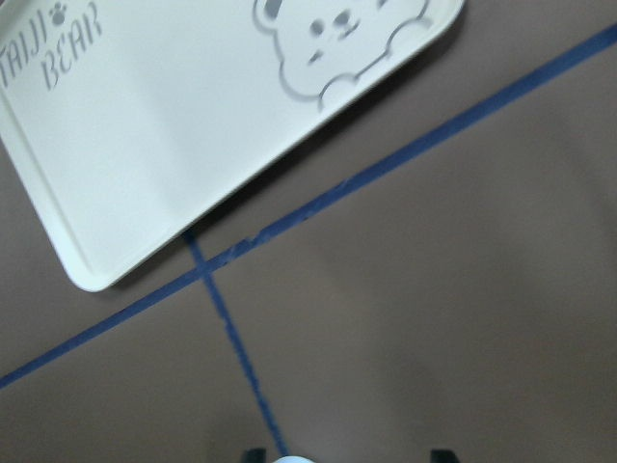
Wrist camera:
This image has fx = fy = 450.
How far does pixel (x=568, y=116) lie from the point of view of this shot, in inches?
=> Approx. 10.3 inches
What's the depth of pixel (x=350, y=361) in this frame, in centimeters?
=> Approx. 32.2 centimeters
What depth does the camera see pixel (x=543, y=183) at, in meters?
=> Approx. 0.270 meters
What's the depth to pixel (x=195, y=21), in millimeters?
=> Approx. 346 millimeters
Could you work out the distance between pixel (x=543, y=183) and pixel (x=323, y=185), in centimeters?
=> Approx. 14.1 centimeters
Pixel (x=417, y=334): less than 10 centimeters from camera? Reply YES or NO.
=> NO
